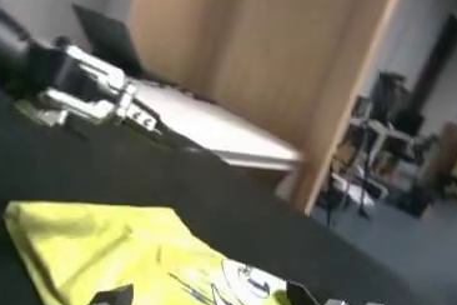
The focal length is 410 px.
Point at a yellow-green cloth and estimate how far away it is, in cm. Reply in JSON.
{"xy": [94, 248], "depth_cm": 37.8}
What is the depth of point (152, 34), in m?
2.209
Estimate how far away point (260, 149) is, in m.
1.198
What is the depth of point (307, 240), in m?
0.613
